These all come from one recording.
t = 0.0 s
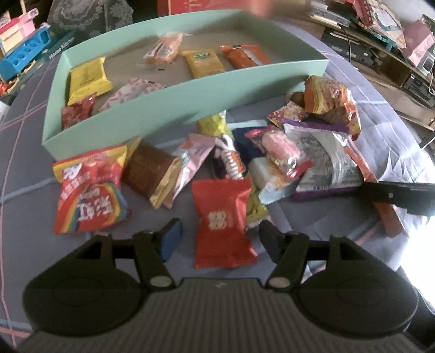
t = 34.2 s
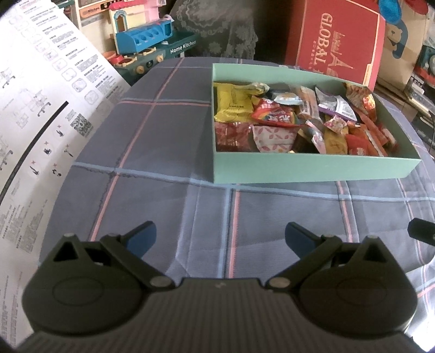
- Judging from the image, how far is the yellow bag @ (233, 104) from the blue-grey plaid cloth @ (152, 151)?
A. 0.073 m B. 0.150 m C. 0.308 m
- B. 0.150 m
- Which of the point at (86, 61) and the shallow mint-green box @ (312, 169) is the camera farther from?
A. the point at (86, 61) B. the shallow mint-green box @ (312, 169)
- A. the point at (86, 61)
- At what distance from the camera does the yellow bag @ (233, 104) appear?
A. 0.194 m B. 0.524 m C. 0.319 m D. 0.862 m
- C. 0.319 m
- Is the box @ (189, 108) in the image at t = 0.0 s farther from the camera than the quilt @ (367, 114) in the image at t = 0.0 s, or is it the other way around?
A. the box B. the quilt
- B. the quilt
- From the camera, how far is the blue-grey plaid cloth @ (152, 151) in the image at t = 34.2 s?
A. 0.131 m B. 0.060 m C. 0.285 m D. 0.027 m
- C. 0.285 m
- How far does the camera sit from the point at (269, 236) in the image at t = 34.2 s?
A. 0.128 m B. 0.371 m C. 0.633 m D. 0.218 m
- D. 0.218 m
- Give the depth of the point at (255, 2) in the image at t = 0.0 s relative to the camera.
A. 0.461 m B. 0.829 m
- A. 0.461 m
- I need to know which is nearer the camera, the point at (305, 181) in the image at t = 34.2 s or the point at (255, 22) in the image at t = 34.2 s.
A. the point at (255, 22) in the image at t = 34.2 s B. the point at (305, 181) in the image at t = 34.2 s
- B. the point at (305, 181) in the image at t = 34.2 s
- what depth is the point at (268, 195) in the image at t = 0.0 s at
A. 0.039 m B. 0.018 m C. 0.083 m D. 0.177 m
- D. 0.177 m
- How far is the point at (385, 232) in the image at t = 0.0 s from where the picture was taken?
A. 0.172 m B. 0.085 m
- A. 0.172 m
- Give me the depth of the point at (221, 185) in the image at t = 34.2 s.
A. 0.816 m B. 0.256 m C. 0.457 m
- B. 0.256 m
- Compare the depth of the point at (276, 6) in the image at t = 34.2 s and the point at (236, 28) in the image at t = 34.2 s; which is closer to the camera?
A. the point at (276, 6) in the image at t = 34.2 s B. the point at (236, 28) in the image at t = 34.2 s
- A. the point at (276, 6) in the image at t = 34.2 s
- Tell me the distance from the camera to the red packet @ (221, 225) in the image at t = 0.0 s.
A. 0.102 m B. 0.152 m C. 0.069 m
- B. 0.152 m
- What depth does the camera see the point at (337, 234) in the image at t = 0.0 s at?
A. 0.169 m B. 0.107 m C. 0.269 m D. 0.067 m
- A. 0.169 m
